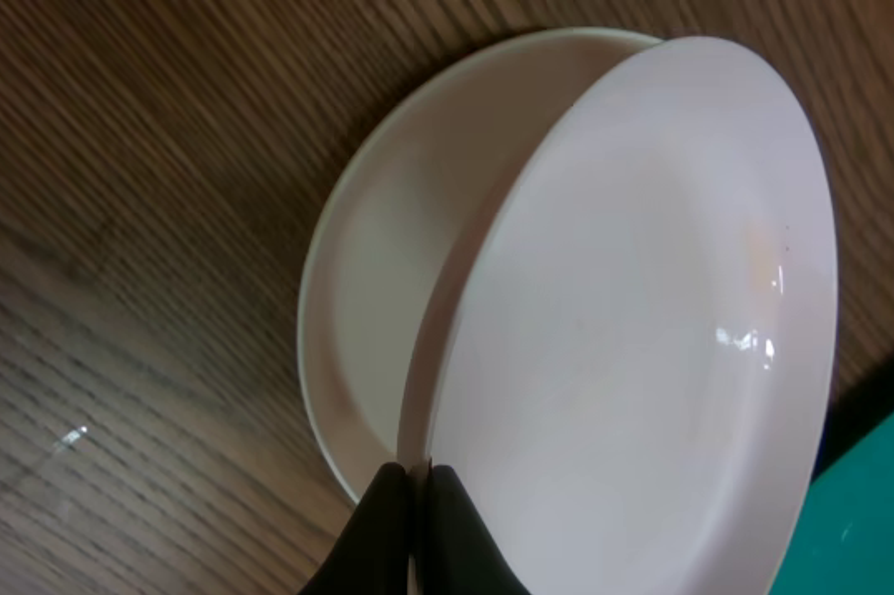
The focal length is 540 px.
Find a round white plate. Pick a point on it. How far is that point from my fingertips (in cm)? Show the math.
Where the fingertips would meet: pixel (410, 491), depth ≈ 9.5 cm
Round white plate: pixel (456, 140), depth ≈ 17.4 cm
Ahead = object depth − fingertip depth = 17.4 − 9.5 = 7.9 cm
Right of the fingertips ≈ 1.4 cm
Down from the fingertips ≈ -8.5 cm
Distance = √(ahead² + right² + down²) = √(7.9² + 1.4² + (-8.5)²) = 11.7 cm
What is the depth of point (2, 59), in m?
0.149
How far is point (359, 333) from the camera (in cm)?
18.5
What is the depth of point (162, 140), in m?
0.162
